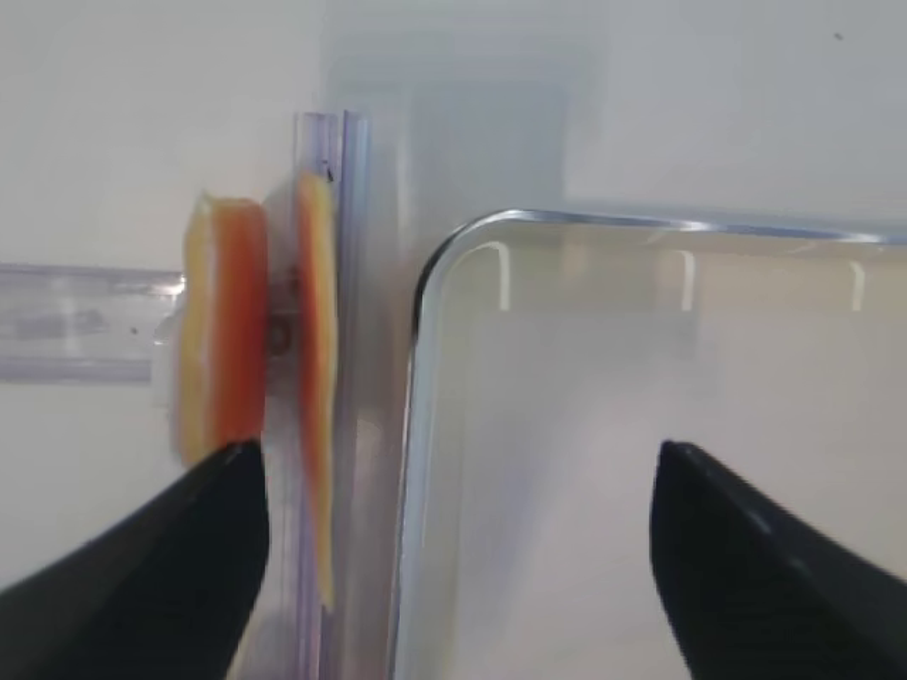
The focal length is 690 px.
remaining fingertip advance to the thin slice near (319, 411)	2.0 cm
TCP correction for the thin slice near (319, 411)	left by 2.8 cm and up by 0.0 cm
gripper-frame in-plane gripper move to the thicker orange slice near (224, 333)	left by 4.5 cm and up by 1.7 cm
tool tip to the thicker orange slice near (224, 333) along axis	2.1 cm
